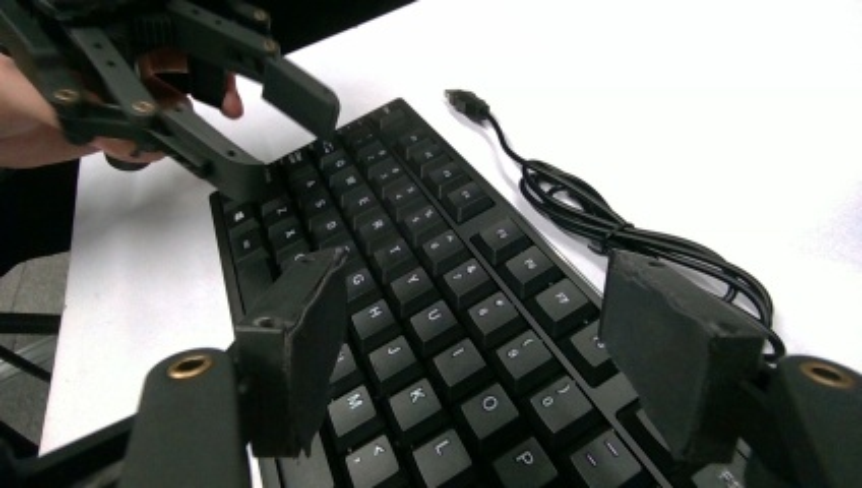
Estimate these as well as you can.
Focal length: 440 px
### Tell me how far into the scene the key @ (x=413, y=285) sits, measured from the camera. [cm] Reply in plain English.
The key @ (x=413, y=285) is at a depth of 17.1 centimeters.

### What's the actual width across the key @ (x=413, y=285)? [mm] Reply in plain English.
The width across the key @ (x=413, y=285) works out to 16 millimeters.

